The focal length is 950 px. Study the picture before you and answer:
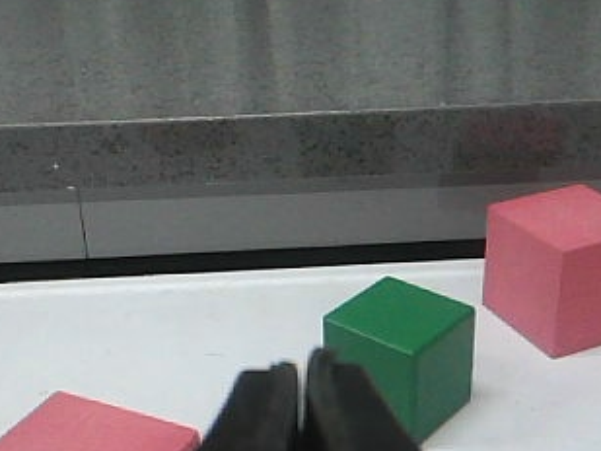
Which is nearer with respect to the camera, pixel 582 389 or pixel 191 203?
pixel 582 389

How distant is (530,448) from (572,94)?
0.217m

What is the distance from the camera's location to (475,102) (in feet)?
1.725

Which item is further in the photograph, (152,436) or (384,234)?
(384,234)

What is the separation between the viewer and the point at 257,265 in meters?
0.572

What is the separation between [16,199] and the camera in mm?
545

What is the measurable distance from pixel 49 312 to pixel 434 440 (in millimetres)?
232

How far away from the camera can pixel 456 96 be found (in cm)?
53.8

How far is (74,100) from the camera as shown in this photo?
55.5cm

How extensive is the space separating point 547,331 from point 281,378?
36.8 centimetres

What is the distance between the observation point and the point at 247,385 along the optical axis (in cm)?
11.6

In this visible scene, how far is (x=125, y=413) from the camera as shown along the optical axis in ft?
1.118

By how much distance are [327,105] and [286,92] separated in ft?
0.120

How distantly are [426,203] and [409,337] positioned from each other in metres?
0.169

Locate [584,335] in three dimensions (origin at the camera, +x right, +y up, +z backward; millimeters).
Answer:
(138, -53, -467)

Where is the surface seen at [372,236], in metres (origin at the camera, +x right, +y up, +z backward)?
(0.043, -0.006, -0.564)

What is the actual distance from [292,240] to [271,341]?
90 millimetres

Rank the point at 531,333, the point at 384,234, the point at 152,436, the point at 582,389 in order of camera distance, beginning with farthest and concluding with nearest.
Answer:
1. the point at 384,234
2. the point at 531,333
3. the point at 582,389
4. the point at 152,436

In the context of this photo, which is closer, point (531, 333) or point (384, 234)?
point (531, 333)

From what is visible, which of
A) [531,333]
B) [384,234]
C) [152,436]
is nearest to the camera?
[152,436]

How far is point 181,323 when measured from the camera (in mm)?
512

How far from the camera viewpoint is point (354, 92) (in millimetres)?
553

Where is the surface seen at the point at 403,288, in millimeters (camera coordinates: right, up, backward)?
(47, -29, -435)
